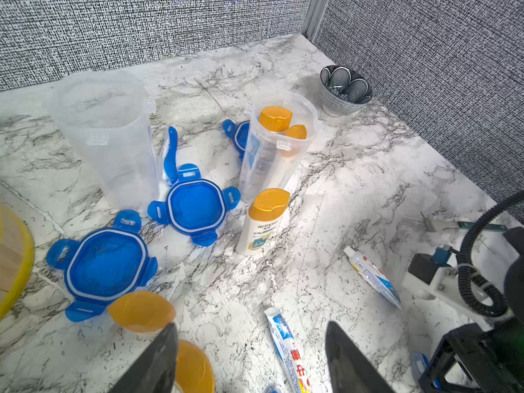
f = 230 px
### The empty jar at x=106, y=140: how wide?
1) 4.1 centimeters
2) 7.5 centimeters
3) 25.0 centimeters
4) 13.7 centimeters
2) 7.5 centimeters

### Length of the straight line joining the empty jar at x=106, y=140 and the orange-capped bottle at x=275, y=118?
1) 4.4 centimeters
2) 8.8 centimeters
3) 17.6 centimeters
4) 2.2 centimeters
3) 17.6 centimeters

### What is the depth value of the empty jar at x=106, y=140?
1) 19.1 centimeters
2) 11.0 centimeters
1) 19.1 centimeters

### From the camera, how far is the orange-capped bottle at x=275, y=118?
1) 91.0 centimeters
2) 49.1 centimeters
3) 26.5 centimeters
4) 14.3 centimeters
3) 26.5 centimeters

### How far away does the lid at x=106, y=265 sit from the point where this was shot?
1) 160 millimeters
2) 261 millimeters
2) 261 millimeters

